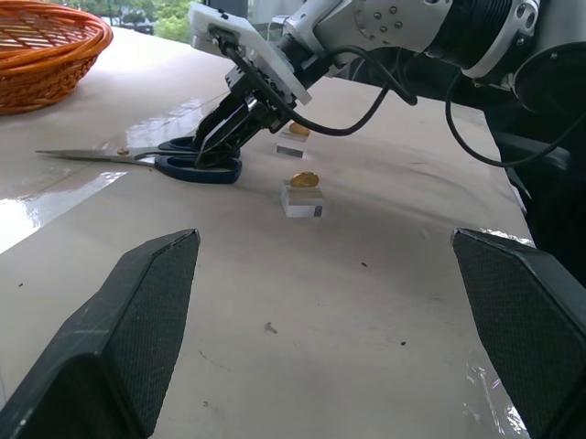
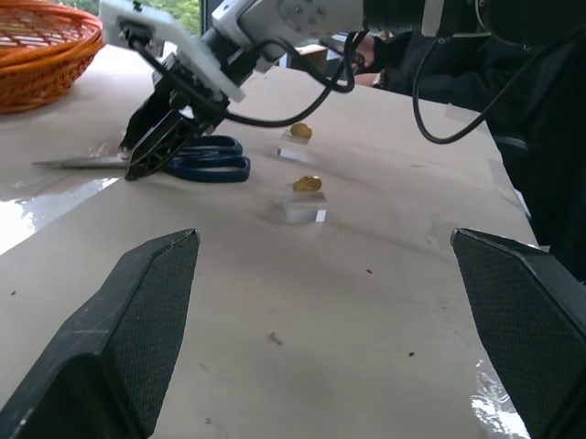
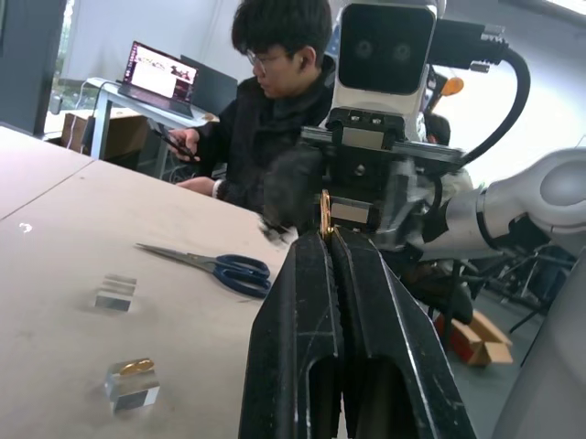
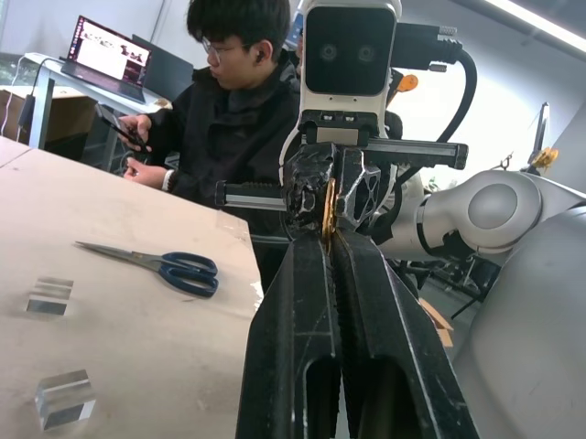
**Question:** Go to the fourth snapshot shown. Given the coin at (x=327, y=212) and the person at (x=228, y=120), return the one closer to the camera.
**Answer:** The coin.

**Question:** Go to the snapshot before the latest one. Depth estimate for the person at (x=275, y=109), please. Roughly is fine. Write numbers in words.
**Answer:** Ninety-one centimetres.

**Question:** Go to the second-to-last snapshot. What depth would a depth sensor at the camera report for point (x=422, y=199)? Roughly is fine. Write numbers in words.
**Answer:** Nineteen centimetres.

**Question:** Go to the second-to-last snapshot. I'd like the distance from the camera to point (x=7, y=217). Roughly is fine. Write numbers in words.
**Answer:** Thirty-eight centimetres.

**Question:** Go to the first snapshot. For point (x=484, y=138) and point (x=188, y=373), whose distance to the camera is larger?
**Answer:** Point (x=484, y=138).

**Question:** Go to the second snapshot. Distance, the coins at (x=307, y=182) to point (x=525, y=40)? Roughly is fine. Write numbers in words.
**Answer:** Seventeen centimetres.

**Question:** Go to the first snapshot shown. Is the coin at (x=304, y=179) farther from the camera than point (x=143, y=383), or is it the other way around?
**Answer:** The coin at (x=304, y=179).

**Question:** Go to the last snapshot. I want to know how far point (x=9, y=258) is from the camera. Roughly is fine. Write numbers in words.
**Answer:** Thirty-five centimetres.

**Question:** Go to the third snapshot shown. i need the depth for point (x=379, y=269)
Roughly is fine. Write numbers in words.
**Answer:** Seven centimetres.

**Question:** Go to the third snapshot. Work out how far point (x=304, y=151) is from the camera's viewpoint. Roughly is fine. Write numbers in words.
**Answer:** Eighteen centimetres.

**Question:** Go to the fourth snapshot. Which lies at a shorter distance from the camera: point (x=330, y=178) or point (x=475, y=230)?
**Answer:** Point (x=330, y=178).

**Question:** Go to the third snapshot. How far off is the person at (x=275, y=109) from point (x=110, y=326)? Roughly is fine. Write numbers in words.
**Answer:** Seventy-one centimetres.

